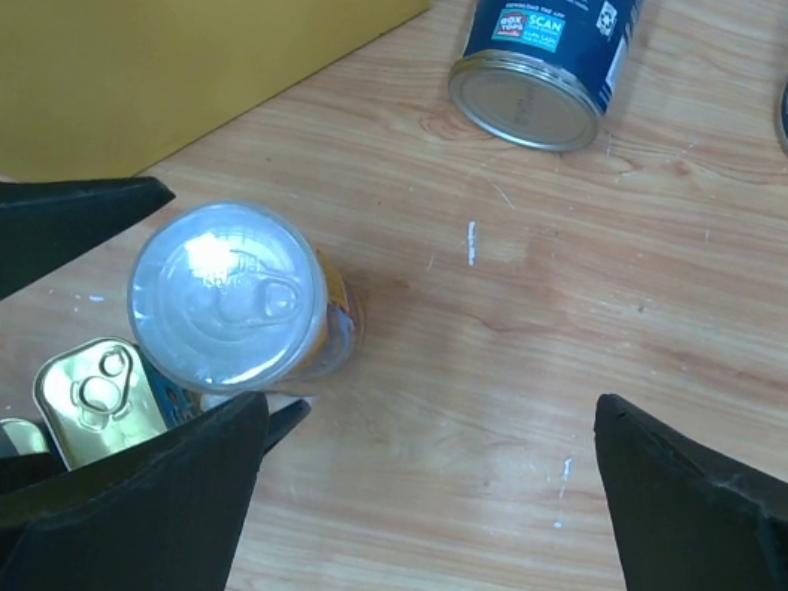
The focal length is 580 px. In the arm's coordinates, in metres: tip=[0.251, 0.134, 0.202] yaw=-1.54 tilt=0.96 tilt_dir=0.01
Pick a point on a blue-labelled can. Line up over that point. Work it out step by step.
Blue-labelled can: pixel (536, 72)
Going straight down, the gripper lands at: (430, 397)
Error right in the image ≈ 0.048 m
Error up in the image ≈ 0.150 m
Image right, in the arm's axes = (cos(yaw), sin(yaw)) = (cos(-1.54), sin(-1.54)) = (0.031, -1.000)
Image up, in the arm's axes = (-sin(yaw), cos(yaw)) = (1.000, 0.031)
Move = error right × image right + error up × image up = 0.048 × (0.031, -1.000) + 0.150 × (1.000, 0.031) = (0.151, -0.043) m
New position = tip + move = (0.251, 0.134) + (0.151, -0.043) = (0.402, 0.091) m
Distance to move = √(0.151² + (-0.043)²) = 0.157 m
Lined up to begin with (within 0.02 m)? 0.157 ≥ 0.02, so no
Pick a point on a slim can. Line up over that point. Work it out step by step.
Slim can: pixel (241, 308)
Going straight down, the gripper lands at: (430, 397)
Error right in the image ≈ -0.064 m
Error up in the image ≈ 0.032 m
Image right, in the arm's axes = (cos(yaw), sin(yaw)) = (cos(-1.54), sin(-1.54)) = (0.031, -1.000)
Image up, in the arm's axes = (-sin(yaw), cos(yaw)) = (1.000, 0.031)
Move = error right × image right + error up × image up = -0.064 × (0.031, -1.000) + 0.032 × (1.000, 0.031) = (0.030, 0.065) m
New position = tip + move = (0.251, 0.134) + (0.030, 0.065) = (0.281, 0.199) m
Distance to move = √(0.030² + 0.065²) = 0.072 m
Lined up to begin with (within 0.02 m)? 0.072 ≥ 0.02, so no
